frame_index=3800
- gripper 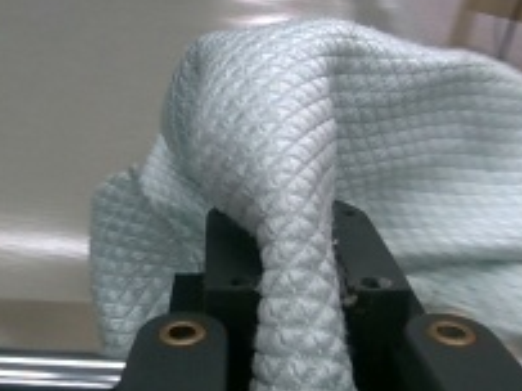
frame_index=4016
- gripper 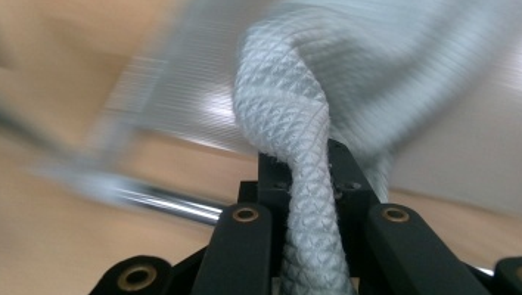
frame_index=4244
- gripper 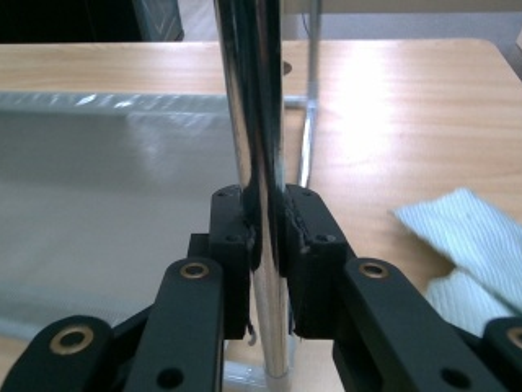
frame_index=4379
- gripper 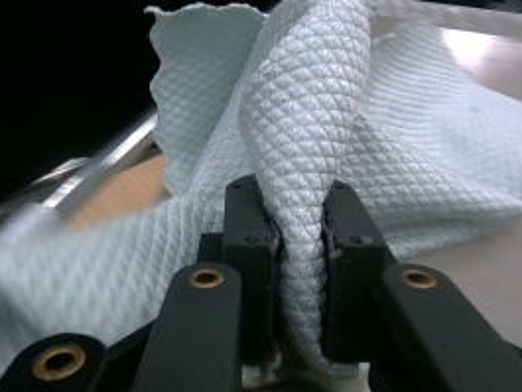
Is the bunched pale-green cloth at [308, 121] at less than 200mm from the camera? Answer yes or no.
Yes
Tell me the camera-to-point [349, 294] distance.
Around 79mm
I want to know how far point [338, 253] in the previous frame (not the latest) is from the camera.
Around 77mm
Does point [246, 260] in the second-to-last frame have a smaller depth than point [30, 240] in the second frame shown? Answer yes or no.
Yes
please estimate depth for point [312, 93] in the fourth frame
Around 88mm
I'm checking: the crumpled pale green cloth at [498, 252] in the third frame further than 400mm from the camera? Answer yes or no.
No
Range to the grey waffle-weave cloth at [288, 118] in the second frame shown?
Around 88mm
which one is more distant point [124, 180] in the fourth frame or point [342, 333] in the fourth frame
Point [124, 180] in the fourth frame
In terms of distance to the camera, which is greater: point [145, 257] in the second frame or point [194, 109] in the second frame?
Point [194, 109] in the second frame
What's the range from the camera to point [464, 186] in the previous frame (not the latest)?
Around 264mm
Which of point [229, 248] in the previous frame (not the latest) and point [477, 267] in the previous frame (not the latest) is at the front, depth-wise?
Point [229, 248] in the previous frame (not the latest)
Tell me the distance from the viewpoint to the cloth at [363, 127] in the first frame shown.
Around 126mm
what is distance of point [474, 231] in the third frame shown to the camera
Around 218mm
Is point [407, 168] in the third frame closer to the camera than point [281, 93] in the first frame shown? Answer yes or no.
No
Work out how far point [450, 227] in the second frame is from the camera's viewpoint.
Around 100mm
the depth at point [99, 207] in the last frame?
Around 401mm
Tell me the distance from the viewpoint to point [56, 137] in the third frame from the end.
Around 143mm
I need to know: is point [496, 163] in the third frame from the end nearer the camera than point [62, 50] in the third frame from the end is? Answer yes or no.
Yes
